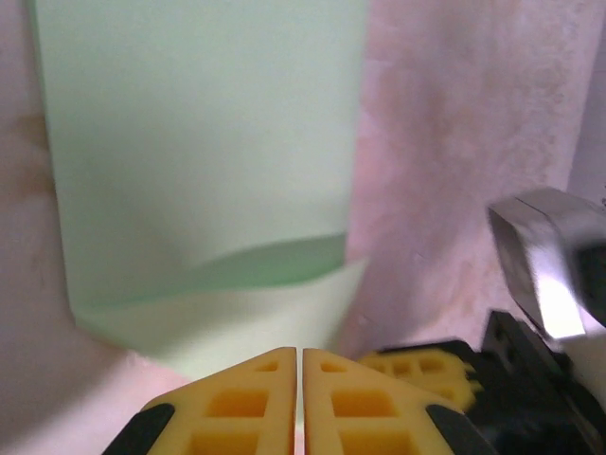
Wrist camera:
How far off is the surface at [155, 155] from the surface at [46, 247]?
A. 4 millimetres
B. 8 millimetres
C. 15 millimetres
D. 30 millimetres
D
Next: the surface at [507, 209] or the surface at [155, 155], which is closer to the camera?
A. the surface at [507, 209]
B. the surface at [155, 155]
B
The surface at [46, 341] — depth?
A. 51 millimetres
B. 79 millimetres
B
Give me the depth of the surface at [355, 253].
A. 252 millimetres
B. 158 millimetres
B
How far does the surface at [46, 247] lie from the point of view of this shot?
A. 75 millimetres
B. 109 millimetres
A
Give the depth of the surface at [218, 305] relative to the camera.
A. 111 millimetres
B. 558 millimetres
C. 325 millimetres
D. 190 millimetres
A
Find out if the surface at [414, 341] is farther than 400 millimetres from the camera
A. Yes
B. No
B
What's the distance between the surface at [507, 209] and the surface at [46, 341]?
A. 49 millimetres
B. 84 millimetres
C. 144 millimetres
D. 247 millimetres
C
